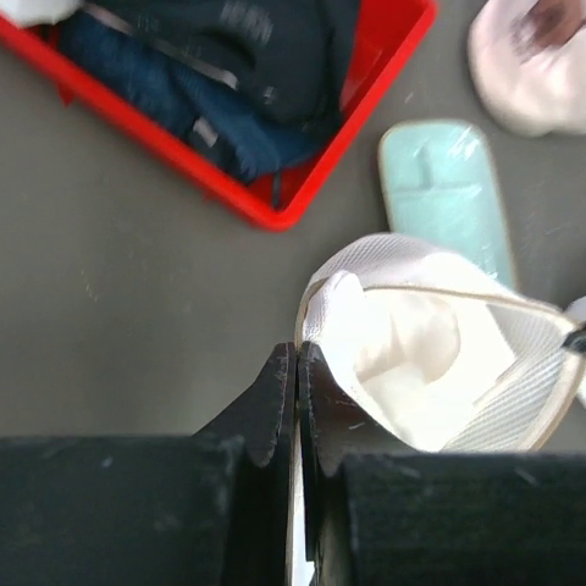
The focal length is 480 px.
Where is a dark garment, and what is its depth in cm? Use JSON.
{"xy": [214, 119], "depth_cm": 36.7}
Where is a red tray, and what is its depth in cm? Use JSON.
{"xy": [391, 25], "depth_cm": 48.3}
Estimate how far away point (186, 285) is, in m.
0.431
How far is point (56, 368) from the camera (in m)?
0.393
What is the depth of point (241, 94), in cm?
39.2
